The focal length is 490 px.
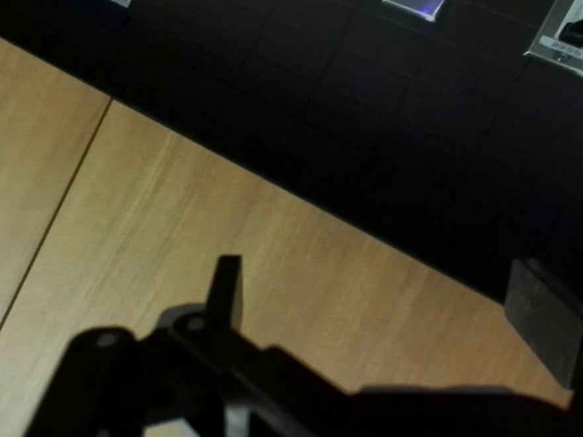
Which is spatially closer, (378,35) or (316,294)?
(316,294)

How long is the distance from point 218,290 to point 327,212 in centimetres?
12.0

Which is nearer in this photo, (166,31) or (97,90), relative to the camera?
(97,90)

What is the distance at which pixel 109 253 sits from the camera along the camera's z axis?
0.266 meters

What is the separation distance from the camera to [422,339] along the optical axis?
0.744 feet

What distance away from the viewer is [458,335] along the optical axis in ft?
0.729

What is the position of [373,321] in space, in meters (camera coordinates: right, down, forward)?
(0.039, 0.050, 0.233)

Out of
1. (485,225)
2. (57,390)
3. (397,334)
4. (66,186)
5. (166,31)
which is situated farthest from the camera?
(166,31)

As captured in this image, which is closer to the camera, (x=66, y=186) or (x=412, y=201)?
(x=66, y=186)

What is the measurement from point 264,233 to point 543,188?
14.55 inches

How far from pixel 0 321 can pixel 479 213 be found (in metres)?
0.434

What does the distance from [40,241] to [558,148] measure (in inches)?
18.79

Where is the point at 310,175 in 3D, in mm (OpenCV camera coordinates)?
(21, -49, 550)

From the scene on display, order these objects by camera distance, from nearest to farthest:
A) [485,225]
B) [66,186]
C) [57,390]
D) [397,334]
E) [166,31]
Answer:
[57,390], [397,334], [66,186], [485,225], [166,31]

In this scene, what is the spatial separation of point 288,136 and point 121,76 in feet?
0.763

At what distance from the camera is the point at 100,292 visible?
266 millimetres

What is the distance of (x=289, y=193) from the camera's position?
247mm

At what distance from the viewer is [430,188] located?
0.521m

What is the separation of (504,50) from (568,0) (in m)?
0.076

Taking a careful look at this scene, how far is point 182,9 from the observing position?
1.965ft

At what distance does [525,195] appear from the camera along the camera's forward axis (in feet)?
1.643

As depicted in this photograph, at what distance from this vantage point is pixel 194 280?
0.837ft

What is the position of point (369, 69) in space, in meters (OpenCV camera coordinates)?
(0.087, -0.166, 0.545)
